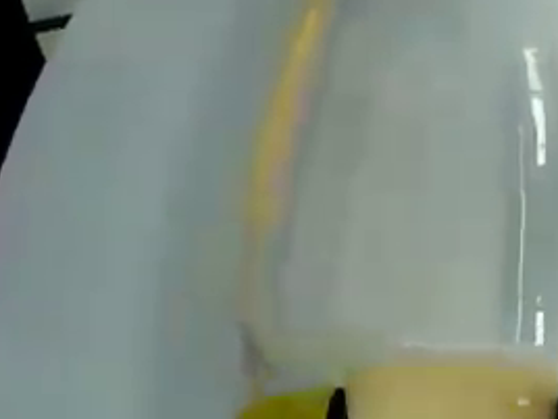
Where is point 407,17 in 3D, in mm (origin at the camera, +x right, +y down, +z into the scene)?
(69, -114, 235)

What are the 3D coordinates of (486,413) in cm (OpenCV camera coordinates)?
(5.4, 5.9, 10.4)

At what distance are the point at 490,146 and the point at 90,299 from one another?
0.25 meters

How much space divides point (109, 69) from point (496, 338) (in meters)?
0.32

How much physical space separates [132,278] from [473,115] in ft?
0.69

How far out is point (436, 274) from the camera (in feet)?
0.61

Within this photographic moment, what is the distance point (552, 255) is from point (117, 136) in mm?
275

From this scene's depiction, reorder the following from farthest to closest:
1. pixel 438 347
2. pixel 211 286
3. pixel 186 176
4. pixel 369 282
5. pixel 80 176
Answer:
1. pixel 80 176
2. pixel 186 176
3. pixel 211 286
4. pixel 369 282
5. pixel 438 347

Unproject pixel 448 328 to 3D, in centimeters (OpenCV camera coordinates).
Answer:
(7.3, 5.4, 17.9)

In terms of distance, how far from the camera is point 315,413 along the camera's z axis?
0.316 ft

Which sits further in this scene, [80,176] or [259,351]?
[80,176]

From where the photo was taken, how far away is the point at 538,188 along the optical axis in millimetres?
186

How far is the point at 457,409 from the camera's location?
108 millimetres

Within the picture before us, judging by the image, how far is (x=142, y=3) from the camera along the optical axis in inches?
13.21

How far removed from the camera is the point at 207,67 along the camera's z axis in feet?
0.94

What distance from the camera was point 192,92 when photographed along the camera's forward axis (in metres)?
0.28

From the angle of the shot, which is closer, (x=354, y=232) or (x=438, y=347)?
(x=438, y=347)

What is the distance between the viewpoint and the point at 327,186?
0.22 metres

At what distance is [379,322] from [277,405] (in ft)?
0.33

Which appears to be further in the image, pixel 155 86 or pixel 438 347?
pixel 155 86

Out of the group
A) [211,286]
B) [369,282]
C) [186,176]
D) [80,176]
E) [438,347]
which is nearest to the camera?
[438,347]

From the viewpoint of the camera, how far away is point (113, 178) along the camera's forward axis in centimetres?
27.7

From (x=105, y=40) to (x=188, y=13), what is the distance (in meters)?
0.08
